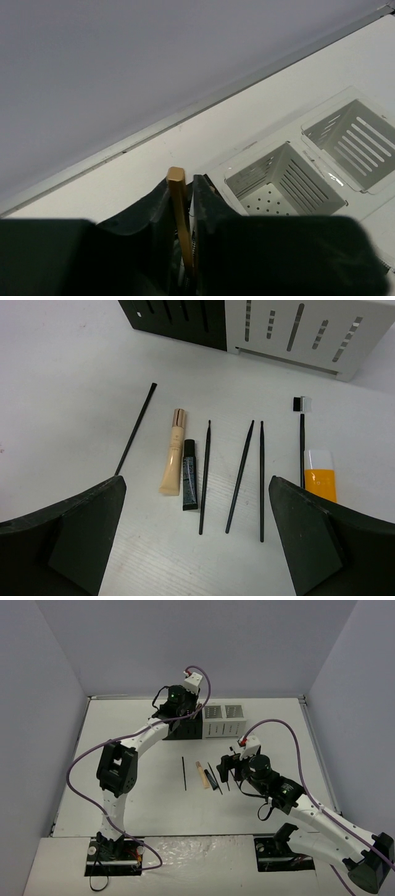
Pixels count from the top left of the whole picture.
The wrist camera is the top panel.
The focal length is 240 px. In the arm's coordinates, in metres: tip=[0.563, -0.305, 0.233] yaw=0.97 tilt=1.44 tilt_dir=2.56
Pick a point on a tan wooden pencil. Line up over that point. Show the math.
Tan wooden pencil: pixel (178, 209)
Going straight down, the gripper lands at: (203, 242)
Offset right in the picture ≈ -0.002 m
Offset up in the picture ≈ -0.024 m (measured parallel to the ground, though from here the point appears above the landing spot)
Picture right, in the arm's axes = (cos(yaw), sin(yaw)) = (cos(0.97), sin(0.97)) = (0.565, 0.825)
Picture up, in the arm's axes = (-sin(yaw), cos(yaw)) = (-0.825, 0.565)
Move = offset right × picture right + offset up × picture up = -0.002 × (0.565, 0.825) + (-0.024) × (-0.825, 0.565) = (0.019, -0.015) m
Target = tip + move = (0.563, -0.305) + (0.019, -0.015) = (0.582, -0.320) m
Distance to move = √(0.019² + (-0.015)²) = 0.024 m
Lined up before the move (within 0.02 m)? 0.024 ≥ 0.02, so no
